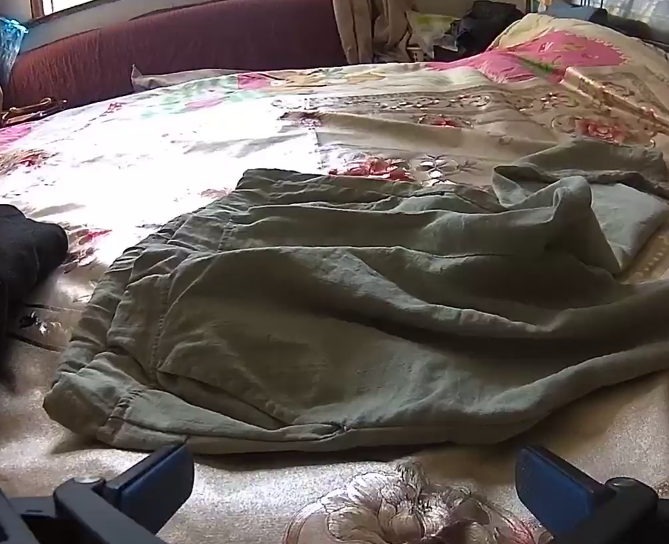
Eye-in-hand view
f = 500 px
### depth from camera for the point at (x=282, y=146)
24.4 in

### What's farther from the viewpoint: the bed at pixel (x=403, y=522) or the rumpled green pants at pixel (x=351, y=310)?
the rumpled green pants

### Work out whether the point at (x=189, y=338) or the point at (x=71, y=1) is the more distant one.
the point at (x=71, y=1)

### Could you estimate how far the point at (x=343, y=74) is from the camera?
45.1 in

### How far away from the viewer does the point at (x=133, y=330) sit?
10.4 in

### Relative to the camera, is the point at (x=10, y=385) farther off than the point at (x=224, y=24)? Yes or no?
no

